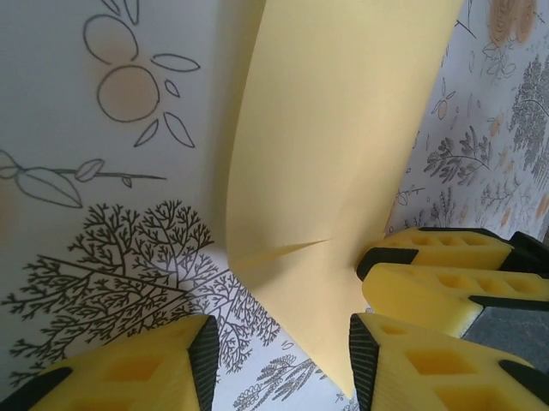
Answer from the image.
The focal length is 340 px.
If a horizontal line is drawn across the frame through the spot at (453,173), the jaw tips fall below it.
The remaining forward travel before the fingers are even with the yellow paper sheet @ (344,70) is 4.6 centimetres.
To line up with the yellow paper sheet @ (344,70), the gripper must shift right.
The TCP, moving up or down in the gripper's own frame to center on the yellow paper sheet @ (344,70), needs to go 6.4 centimetres up.
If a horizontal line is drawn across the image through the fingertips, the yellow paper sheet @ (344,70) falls above it.
